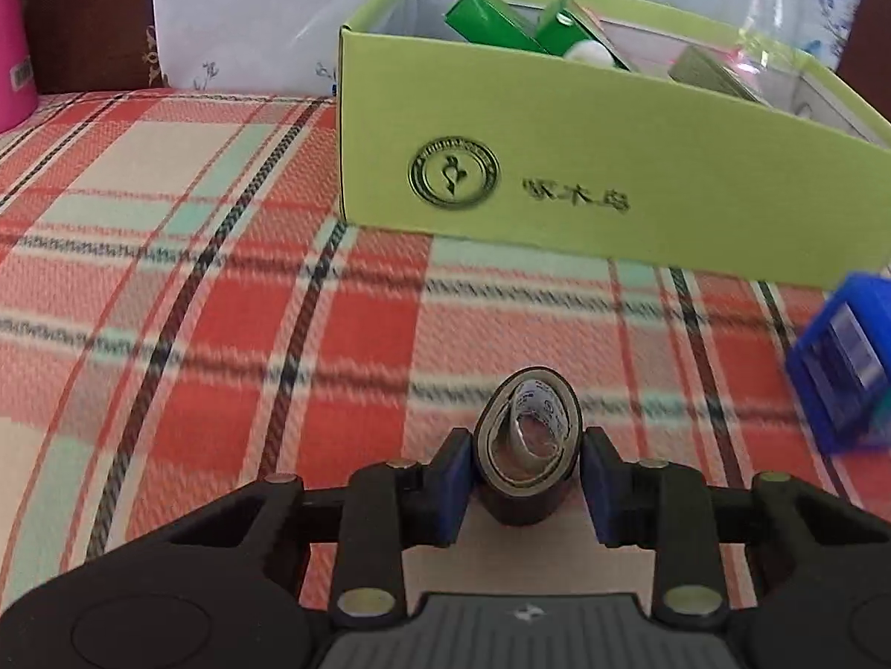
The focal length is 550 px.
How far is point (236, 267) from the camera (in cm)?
20.1
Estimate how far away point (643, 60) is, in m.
0.33
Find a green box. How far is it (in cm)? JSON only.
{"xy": [458, 139], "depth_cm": 20.3}
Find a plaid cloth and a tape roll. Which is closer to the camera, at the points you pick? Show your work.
Plaid cloth: pixel (164, 317), depth ≈ 17.7 cm
Tape roll: pixel (528, 428), depth ≈ 15.5 cm
Compare the depths: 15.5 < 17.7
Answer: tape roll
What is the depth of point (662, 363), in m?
0.21
